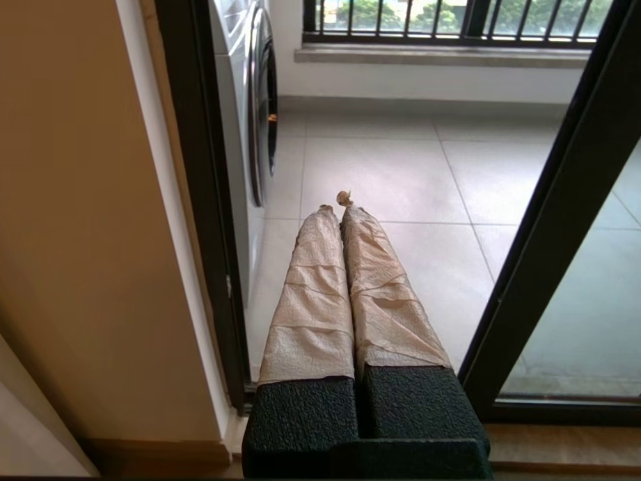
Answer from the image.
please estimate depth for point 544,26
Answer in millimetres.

About 1922 mm.

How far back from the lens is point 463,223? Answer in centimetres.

About 158.1 cm.

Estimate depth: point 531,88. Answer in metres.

About 1.989 m.

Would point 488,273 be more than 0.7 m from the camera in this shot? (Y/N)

Y.

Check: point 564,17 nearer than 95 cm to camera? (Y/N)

N.

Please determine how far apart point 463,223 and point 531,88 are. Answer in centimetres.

About 83.6 cm.

